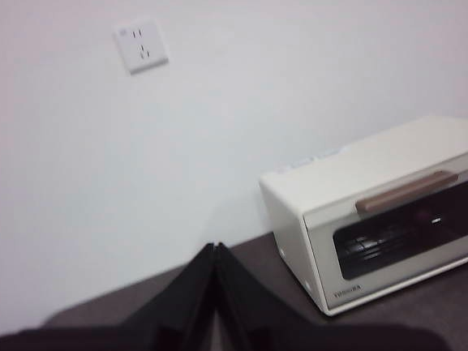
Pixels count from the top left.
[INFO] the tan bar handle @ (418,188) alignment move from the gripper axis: right 10.4 in, then down 4.2 in
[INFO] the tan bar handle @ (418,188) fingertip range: 17.6 in
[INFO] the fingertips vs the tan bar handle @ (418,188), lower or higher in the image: lower
